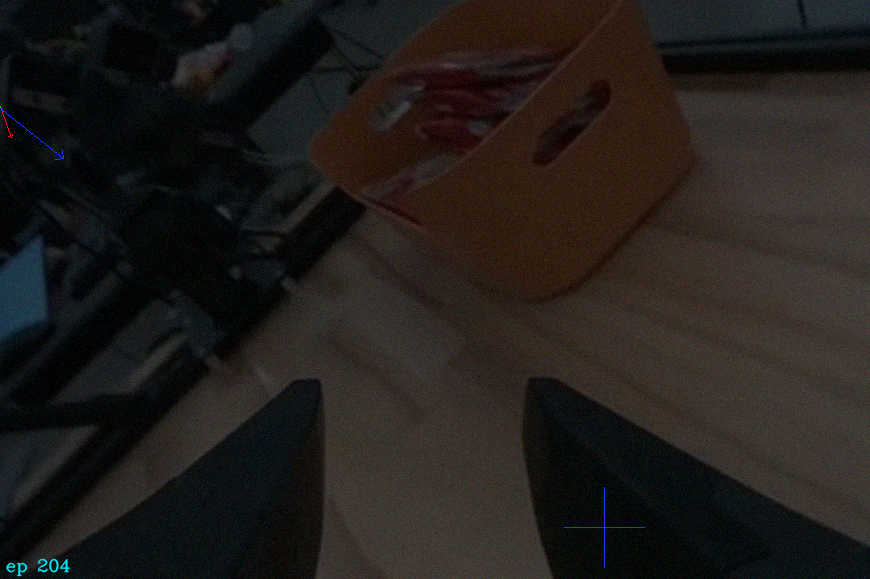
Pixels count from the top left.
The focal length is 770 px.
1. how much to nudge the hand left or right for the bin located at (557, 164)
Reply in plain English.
About 9.7 cm right, I think.
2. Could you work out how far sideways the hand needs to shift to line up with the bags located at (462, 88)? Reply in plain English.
My estimate is 5.6 cm right.
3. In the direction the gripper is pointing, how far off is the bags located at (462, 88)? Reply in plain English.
I'd say 42.3 cm.
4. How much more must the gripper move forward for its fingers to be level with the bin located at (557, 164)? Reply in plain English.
32.1 cm.
